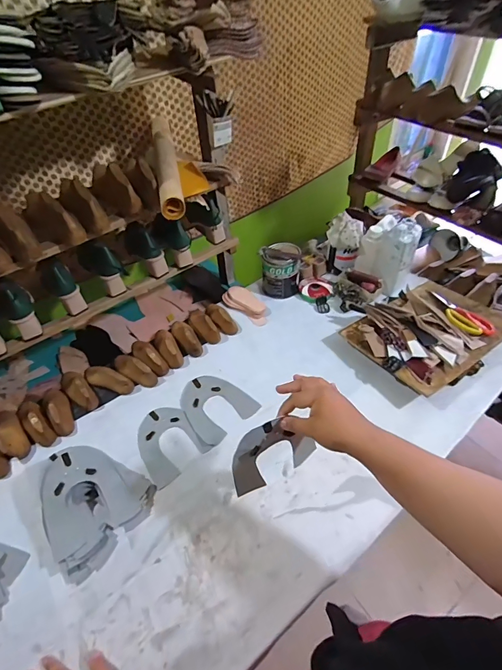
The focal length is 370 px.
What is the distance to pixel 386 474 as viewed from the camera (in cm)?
46.1

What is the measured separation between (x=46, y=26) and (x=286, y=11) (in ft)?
3.144

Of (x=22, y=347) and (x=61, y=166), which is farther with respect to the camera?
(x=61, y=166)

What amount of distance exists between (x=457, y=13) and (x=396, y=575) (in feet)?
5.422

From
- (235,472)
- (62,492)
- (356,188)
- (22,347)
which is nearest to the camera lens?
(235,472)

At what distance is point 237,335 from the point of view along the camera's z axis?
1.005 m

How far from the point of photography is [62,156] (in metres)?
1.029

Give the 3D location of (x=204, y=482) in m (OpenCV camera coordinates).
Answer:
(-0.094, 0.294, 0.731)

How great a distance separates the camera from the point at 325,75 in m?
1.471

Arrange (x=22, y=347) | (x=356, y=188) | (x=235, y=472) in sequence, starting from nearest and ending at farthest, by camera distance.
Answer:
(x=235, y=472) < (x=22, y=347) < (x=356, y=188)

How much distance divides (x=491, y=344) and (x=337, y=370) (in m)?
0.375

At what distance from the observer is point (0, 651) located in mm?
567

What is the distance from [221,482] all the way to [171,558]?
153mm

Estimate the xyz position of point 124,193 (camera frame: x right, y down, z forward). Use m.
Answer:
(-0.291, -0.325, 0.843)

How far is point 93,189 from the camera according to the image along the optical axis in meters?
0.967

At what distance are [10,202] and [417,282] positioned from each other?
3.941ft

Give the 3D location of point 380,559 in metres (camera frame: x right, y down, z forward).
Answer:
(0.445, 0.770, 1.256)

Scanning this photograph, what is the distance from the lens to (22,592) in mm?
617

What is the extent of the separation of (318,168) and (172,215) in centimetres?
115.3

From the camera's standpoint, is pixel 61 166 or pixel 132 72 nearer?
pixel 132 72

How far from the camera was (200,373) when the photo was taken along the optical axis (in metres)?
0.914

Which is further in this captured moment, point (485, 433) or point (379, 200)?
point (379, 200)

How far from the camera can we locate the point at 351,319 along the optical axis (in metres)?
1.013
